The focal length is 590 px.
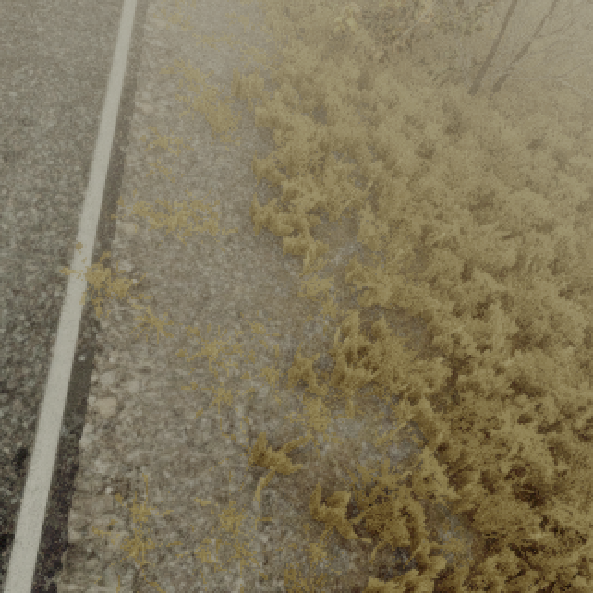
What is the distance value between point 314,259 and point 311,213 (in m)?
0.82

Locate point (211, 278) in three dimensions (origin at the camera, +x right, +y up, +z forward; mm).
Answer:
(-901, 258, 6712)

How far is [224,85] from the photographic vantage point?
8.32 m

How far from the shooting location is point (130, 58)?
8064 mm

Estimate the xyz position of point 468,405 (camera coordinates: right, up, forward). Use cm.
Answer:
(181, -108, 627)

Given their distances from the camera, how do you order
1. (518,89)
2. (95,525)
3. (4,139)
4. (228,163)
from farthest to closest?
(518,89), (228,163), (4,139), (95,525)

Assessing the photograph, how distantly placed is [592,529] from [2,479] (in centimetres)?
524

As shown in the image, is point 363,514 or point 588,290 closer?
point 363,514

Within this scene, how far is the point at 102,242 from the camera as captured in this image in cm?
647

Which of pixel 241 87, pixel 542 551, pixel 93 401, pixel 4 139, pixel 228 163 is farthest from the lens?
pixel 241 87

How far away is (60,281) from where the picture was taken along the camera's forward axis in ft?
19.9

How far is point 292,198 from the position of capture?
7582 mm

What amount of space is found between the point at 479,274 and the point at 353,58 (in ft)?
15.3

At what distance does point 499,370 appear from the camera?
709 centimetres

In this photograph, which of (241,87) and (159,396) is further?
(241,87)

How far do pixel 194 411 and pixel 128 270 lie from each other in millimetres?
1649

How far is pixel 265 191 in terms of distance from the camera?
7594mm

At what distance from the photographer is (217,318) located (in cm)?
647

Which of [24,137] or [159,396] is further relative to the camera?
[24,137]

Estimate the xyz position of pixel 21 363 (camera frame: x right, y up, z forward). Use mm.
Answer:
(-2320, -498, 5570)

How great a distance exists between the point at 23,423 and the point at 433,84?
335 inches

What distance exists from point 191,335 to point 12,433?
171cm

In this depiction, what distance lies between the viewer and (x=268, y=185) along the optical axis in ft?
24.8
